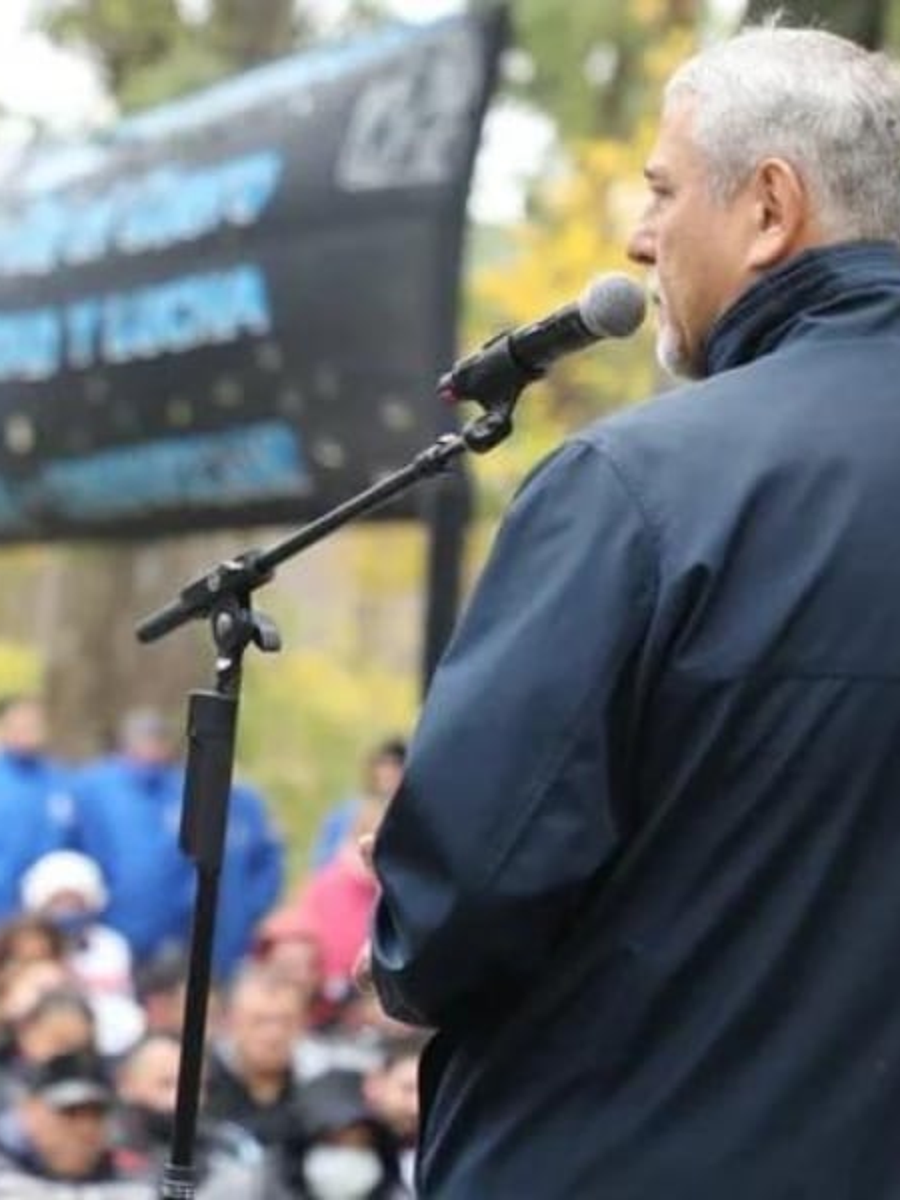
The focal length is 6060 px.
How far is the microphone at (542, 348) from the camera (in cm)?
578.6
